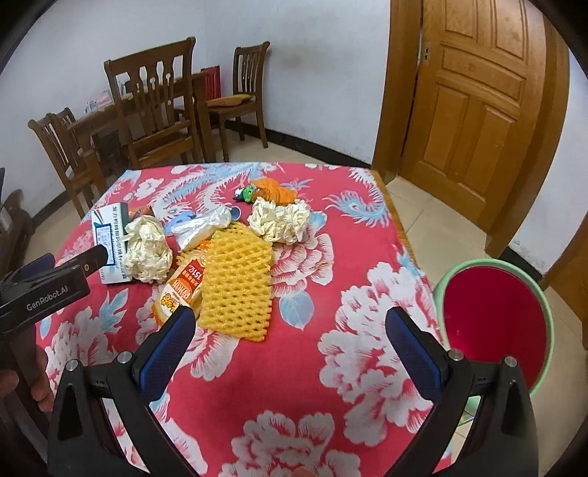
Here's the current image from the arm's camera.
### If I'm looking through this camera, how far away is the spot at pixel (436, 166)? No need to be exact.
47 inches

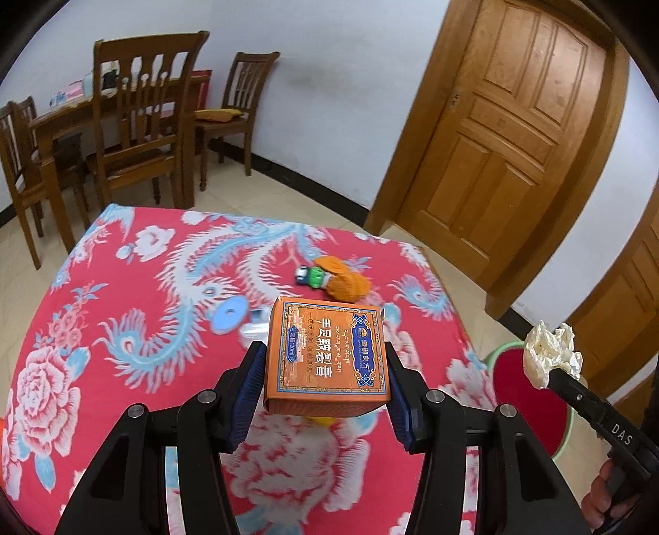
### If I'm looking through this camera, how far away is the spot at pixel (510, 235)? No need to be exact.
46 inches

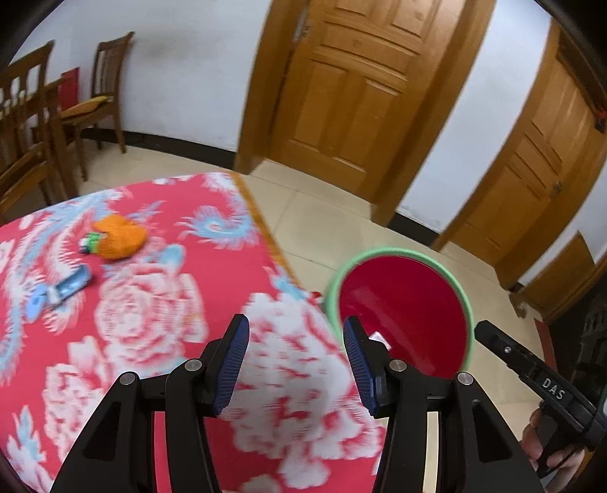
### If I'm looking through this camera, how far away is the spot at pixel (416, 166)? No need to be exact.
41 inches

